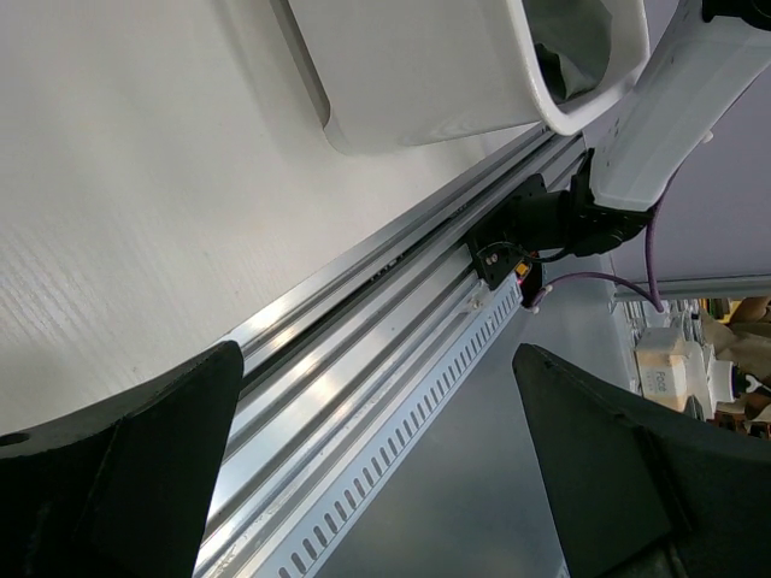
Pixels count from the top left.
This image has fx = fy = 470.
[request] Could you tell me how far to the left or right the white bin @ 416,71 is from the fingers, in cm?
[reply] Should be 1.7 cm to the right.
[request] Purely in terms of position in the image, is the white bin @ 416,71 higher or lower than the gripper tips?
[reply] The white bin @ 416,71 is higher in the image.
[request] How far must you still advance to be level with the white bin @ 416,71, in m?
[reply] 0.180 m from the fingertips.
